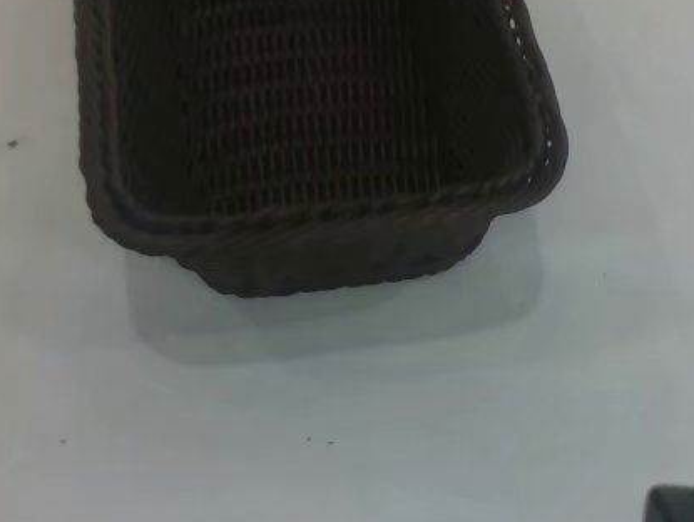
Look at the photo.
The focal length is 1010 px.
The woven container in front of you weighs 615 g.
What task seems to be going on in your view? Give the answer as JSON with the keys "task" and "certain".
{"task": "unclear; possibly picking up or placing something in a dark woven container", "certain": false}
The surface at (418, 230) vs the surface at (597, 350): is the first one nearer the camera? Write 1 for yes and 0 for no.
1
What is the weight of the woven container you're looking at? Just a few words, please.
615 g
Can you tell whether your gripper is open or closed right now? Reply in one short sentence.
No, only a dark bit of something shows at the bottom right corner, so I can't tell whether my gripper is open or closed.
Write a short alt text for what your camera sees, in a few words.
Dark woven basket on a white surface
